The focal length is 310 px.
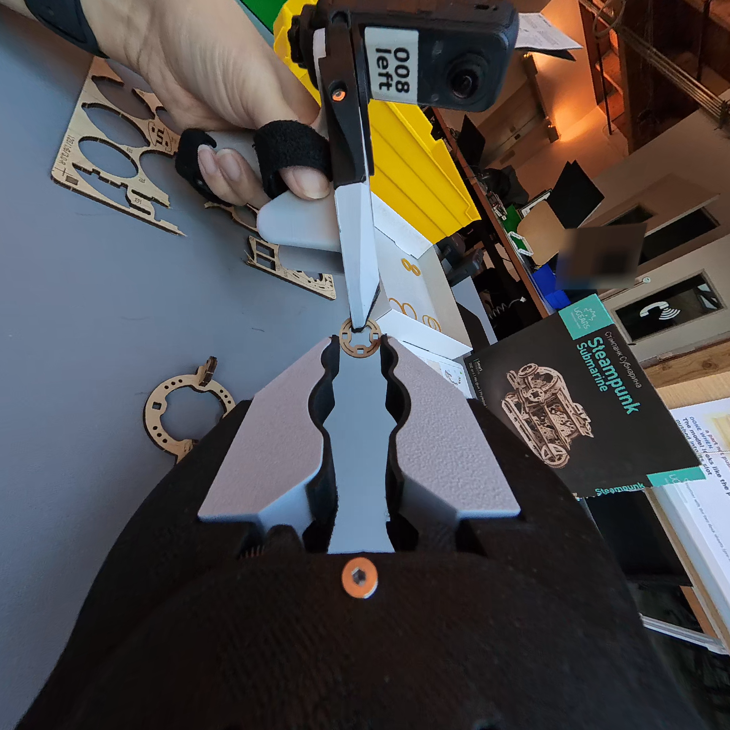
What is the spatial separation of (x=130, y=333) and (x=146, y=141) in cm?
14.4

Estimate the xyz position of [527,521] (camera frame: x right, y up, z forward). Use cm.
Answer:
(3.3, -3.2, 6.2)

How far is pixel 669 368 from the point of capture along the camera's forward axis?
2044mm

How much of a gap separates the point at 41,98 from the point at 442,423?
0.849ft

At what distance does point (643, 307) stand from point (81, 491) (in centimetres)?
482.4

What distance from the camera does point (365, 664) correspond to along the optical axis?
4.1 centimetres

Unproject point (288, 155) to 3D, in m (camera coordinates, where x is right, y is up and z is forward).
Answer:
(-0.034, 0.094, 0.137)

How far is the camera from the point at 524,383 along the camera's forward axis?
1.247ft

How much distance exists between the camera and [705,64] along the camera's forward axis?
12.116 feet

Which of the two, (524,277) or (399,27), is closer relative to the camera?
(399,27)

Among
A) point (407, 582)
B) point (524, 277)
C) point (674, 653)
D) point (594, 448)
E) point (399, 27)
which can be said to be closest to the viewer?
point (407, 582)

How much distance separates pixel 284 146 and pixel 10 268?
4.80 inches

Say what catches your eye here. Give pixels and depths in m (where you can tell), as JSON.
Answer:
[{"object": "small round wooden ring", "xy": [359, 340]}, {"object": "black kit box", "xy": [573, 395], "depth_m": 0.342}, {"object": "grey table", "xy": [99, 316], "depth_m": 0.138}, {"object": "white box", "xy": [411, 276], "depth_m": 0.436}]

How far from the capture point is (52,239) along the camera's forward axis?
0.452 feet

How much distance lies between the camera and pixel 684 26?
11.802 ft

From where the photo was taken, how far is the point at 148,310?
0.507ft

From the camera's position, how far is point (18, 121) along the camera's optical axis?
149mm

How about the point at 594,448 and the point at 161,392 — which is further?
the point at 594,448
